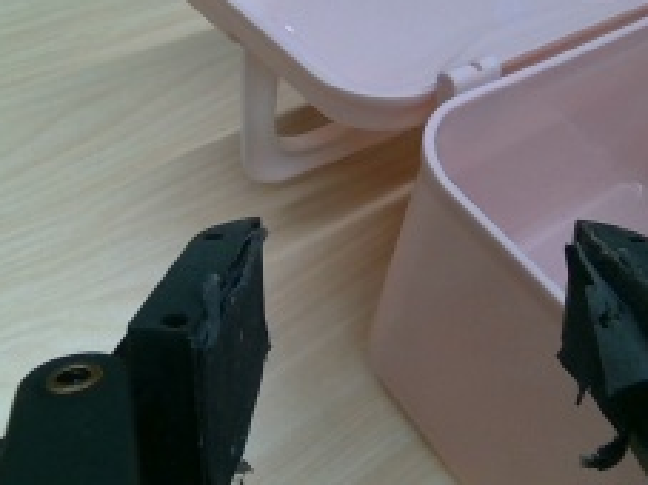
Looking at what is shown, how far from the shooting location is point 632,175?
32.9 centimetres

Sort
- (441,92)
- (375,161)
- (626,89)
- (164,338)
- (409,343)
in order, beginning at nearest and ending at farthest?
(164,338)
(441,92)
(409,343)
(626,89)
(375,161)

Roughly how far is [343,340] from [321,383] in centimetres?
2.2

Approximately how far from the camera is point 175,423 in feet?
0.248

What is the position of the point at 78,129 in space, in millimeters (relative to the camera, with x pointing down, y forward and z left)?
(-58, 324, 125)

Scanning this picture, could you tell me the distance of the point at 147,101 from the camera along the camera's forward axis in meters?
0.342

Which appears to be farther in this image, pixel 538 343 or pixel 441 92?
pixel 441 92

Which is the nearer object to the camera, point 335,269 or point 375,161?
point 335,269

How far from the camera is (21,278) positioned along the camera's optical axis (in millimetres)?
271

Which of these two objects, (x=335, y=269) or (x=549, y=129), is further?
(x=335, y=269)

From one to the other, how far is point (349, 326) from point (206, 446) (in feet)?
0.651

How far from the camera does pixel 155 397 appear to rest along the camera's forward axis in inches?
2.95

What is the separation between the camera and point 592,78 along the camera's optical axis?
22.1 cm

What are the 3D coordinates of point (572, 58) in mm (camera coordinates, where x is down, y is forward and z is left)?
(-61, 200, -83)

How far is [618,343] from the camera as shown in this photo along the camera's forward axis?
8.2cm

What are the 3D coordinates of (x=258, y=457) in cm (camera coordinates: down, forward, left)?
(8.1, 23.7, 2.4)

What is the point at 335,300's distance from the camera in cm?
28.0

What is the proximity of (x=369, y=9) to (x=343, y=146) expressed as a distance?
6.7 cm

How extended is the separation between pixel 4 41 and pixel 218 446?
13.84 inches

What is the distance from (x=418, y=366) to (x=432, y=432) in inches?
1.31

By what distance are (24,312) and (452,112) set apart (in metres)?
0.193

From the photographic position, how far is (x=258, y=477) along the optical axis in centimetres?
23.2

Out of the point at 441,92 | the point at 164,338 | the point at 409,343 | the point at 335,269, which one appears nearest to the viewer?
the point at 164,338
